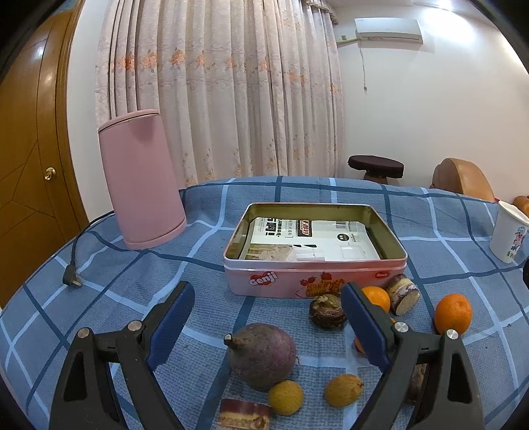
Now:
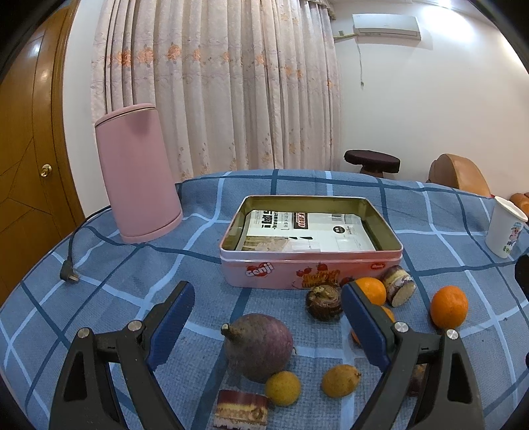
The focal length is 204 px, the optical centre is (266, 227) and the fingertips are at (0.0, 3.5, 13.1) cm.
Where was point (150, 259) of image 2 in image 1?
[154, 266]
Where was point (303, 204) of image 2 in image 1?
[307, 212]
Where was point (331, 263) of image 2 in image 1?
[335, 272]
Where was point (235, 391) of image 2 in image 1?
[237, 400]
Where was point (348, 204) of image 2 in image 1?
[353, 212]
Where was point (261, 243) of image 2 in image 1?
[265, 251]
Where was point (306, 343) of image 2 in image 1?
[310, 352]
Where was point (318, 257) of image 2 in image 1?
[322, 267]
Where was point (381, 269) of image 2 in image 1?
[385, 277]
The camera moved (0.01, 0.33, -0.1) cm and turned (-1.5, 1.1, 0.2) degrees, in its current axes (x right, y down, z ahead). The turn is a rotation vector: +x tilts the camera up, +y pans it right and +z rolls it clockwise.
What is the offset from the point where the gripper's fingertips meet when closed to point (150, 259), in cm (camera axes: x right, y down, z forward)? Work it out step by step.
Match in image 1: (154, 266)
Lens distortion: too large to triangulate
Estimated depth ≈ 25.8 cm
Right of the camera ≈ -16.8 cm
Down from the camera ≈ 4.6 cm
From the fingertips = (right, down, depth) − fingertips = (-16.8, 4.6, 25.8) − (0.0, 3.5, 13.1) = (-16.8, 1.1, 12.7) cm
Between the fingers? no
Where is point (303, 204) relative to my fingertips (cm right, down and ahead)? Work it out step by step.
Match in image 1: (307, 212)
Lens distortion: small
With the camera's turn undone = (307, 212) rotated by (1.5, -1.1, -0.2) degrees = (303, 207)
Parallax in y = 207 − 204 = 3 px, too small to triangulate
Estimated depth ≈ 32.5 cm
Right of the camera = (x − centre x) × depth / focal length = (303 − 266) × 32.5 / 204 = 5.9 cm
Down from the camera = (y − centre y) × depth / focal length = (204 − 227) × 32.5 / 204 = -3.7 cm
From the fingertips = (right, down, depth) − fingertips = (5.9, -3.7, 32.5) − (0.0, 3.5, 13.1) = (5.9, -7.2, 19.4) cm
Between the fingers? no
